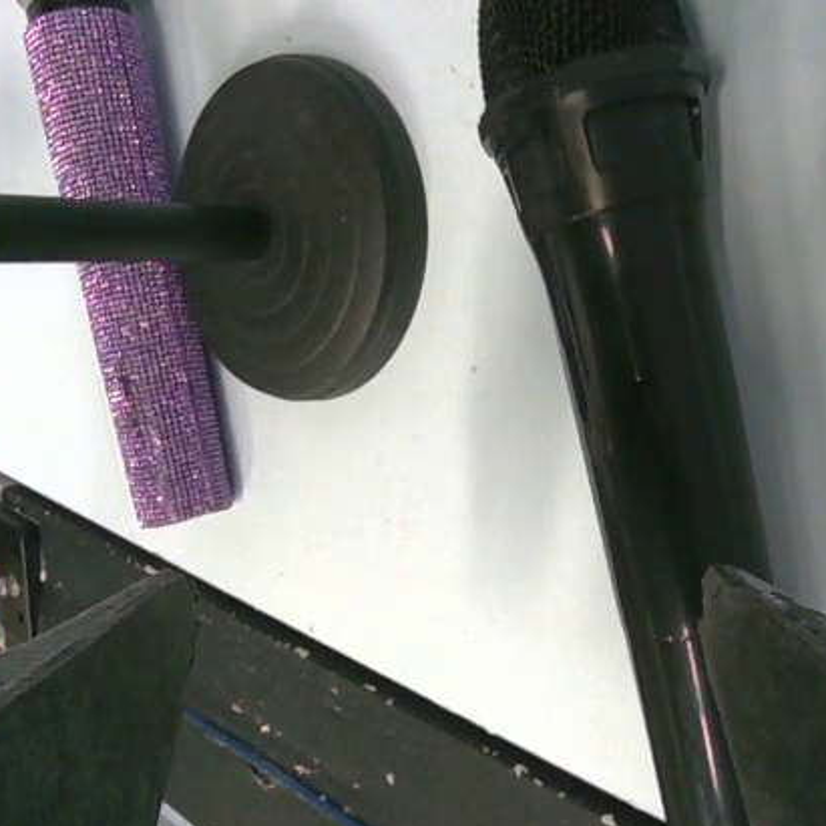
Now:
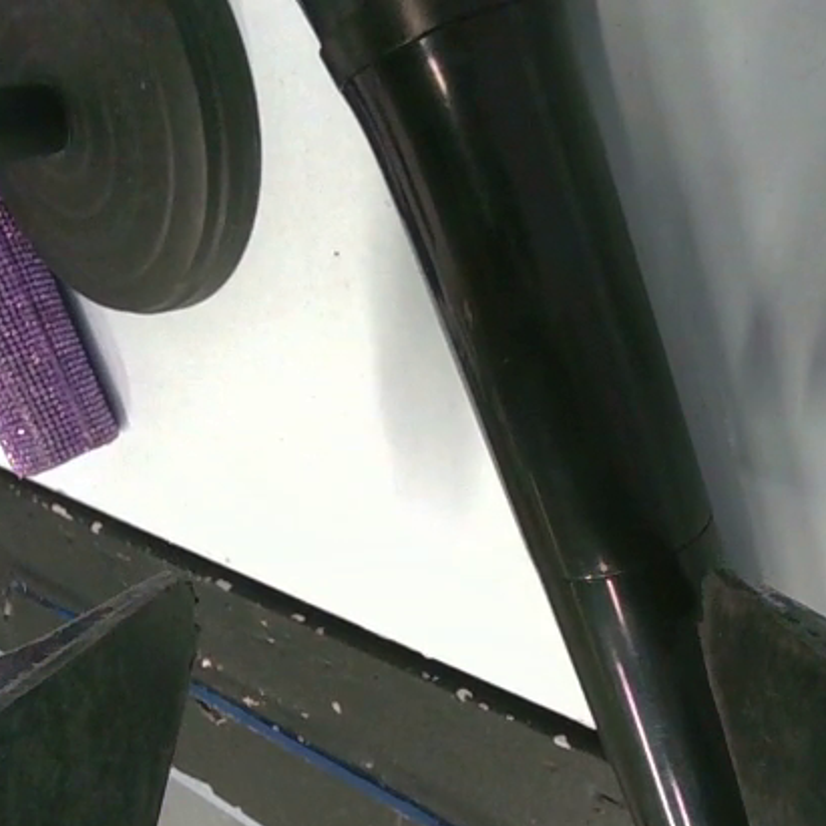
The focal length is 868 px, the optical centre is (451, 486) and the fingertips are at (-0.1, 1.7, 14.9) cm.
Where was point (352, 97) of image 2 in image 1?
[538, 248]
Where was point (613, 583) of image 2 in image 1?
[692, 647]
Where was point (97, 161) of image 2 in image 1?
[286, 272]
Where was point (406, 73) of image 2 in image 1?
[584, 236]
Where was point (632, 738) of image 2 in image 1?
[686, 794]
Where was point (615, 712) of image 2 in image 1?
[676, 770]
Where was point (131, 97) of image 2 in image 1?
[331, 227]
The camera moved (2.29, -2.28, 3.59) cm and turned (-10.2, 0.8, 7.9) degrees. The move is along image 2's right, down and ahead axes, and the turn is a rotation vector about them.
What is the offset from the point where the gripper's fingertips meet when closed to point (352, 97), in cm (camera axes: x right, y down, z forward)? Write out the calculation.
Match in image 1: (538, 248)
Lens distortion: small
Corrected for the turn = (538, 248) rotated by (10.2, -0.8, -7.9) degrees = (484, 62)
Shift in x = 484 − 352 = 132 px
Pixels from centre = 484 − 451 = 33 px
Depth = (focal length × move right − pixels from centre × move ahead) ÷ shift = (868 × 2.29 − 33 × 3.59) ÷ 132 = (1987.72 − 118.47) ÷ 132 = 1869.25 ÷ 132 = 14.2 cm
Right of the camera = (x − centre x) × depth ÷ focal length = (352 − 451) × 14.2 ÷ 868 = -1.6 cm
Down from the camera = (y − centre y) × depth ÷ focal length = (97 − 486) × 14.2 ÷ 868 = -6.4 cm
From the fingertips = (right, down, depth) − fingertips = (-1.6, -6.4, 14.2) − (-0.1, 1.7, 14.9) = (-1.5, -8.1, -0.7) cm
Is that point where the fingertips would close? no
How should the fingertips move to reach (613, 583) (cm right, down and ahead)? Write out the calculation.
Match in image 1: (692, 647)
Lens distortion: small
Corrected for the turn = (692, 647) rotated by (10.2, -0.8, -7.9) degrees = (685, 458)
Shift in y = 458 − 583 = -125 px
Pixels from centre = 458 − 486 = -28 px
Depth = (focal length × move down − pixels from centre × move ahead) ÷ shift = (868 × (-2.28) − (-28) × 3.59) ÷ (-125) = (-1979.04 − (-100.52)) ÷ (-125) = -1878.52 ÷ (-125) = 15.0 cm
Right of the camera = (x − centre x) × depth ÷ focal length = (613 − 451) × 15.0 ÷ 868 = 2.8 cm
Down from the camera = (y − centre y) × depth ÷ focal length = (583 − 486) × 15.0 ÷ 868 = 1.7 cm
From the fingertips = (right, down, depth) − fingertips = (2.8, 1.7, 15.0) − (-0.1, 1.7, 14.9) = (2.9, 0.0, 0.1) cm
Is that point where the fingertips would close? maybe
